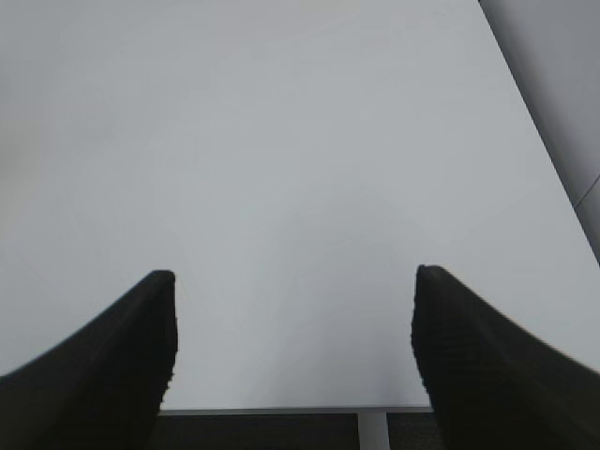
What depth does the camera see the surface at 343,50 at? 22.4in.
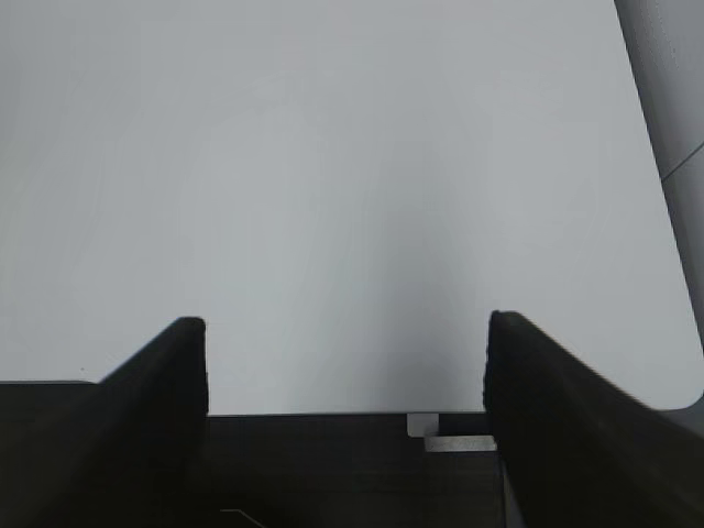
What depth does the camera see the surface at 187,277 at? 15.9in.
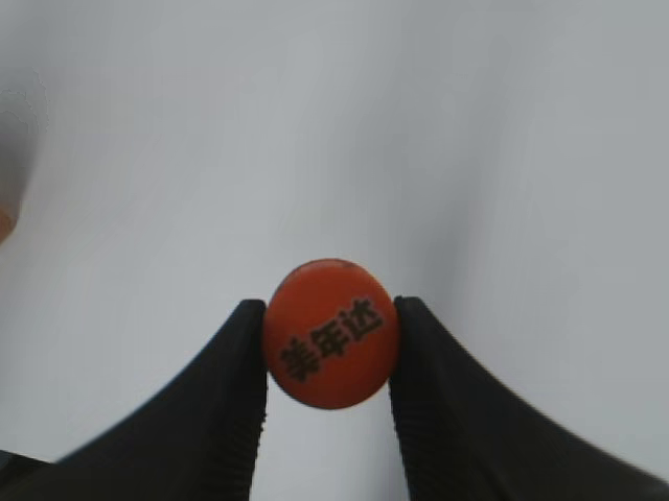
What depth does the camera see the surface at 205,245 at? 15.9in.
